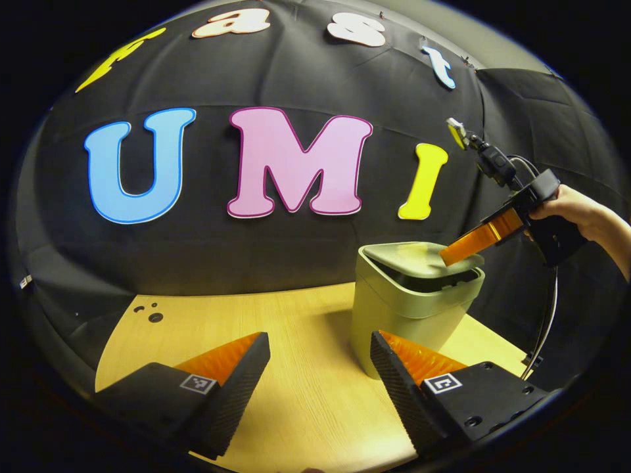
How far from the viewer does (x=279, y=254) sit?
0.570 m

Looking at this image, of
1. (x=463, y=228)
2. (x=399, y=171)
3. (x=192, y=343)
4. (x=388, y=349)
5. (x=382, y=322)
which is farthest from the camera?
(x=463, y=228)

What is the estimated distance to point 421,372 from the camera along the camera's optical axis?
0.075m

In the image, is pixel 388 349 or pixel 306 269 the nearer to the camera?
pixel 388 349

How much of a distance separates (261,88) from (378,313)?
0.565 metres

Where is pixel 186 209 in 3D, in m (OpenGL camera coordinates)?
(-0.295, 0.071, -0.417)

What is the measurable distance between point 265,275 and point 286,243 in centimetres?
13.8

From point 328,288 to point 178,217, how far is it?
529mm

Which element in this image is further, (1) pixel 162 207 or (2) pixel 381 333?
(1) pixel 162 207

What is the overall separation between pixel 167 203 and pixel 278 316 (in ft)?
1.453

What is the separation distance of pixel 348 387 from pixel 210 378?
39.1cm

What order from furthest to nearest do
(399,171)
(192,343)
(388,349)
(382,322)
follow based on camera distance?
1. (399,171)
2. (192,343)
3. (382,322)
4. (388,349)

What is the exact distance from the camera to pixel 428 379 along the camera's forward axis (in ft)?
0.205

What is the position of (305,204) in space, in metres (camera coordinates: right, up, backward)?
(-0.025, 0.089, -0.508)

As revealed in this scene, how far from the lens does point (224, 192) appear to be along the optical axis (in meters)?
0.429

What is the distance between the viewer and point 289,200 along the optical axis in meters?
0.485

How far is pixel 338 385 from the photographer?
0.326 meters

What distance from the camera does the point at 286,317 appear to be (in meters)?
0.546

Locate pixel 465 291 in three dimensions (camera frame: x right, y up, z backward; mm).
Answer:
(239, -98, -262)

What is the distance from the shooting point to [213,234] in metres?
0.476

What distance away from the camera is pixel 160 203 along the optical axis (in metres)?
0.374

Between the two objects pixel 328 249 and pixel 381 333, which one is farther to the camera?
pixel 328 249

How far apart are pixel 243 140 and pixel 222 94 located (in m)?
0.144
